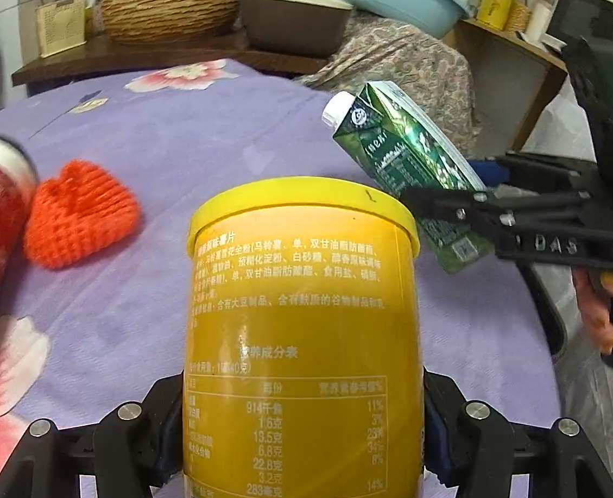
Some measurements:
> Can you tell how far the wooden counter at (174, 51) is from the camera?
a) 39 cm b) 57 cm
b) 57 cm
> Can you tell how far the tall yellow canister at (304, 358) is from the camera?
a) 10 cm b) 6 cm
b) 6 cm
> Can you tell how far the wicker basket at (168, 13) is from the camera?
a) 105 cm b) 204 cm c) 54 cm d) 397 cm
c) 54 cm
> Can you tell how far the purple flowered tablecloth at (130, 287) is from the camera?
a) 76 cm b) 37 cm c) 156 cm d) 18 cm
d) 18 cm
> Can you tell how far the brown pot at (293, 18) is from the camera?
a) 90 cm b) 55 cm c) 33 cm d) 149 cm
b) 55 cm
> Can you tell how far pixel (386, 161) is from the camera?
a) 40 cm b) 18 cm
b) 18 cm
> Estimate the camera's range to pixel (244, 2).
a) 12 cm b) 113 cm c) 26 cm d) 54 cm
d) 54 cm
